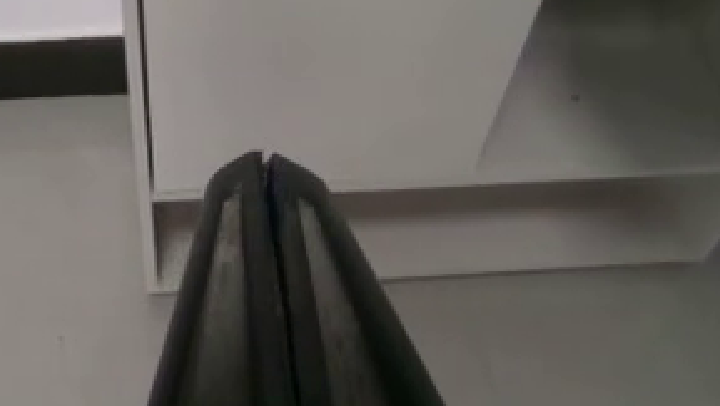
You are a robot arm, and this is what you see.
camera to pixel x=509, y=56 distance pls
No need to be exact. Tell me briefly.
Answer: I'd say 48cm.
At what distance from the camera does pixel x=472, y=277 appear? No need to be exact. Tell me briefly.
Answer: Somewhere near 66cm.
Which is further into the scene, pixel x=302, y=115 or pixel x=619, y=155? Tell me briefly.
Answer: I think pixel x=619, y=155.
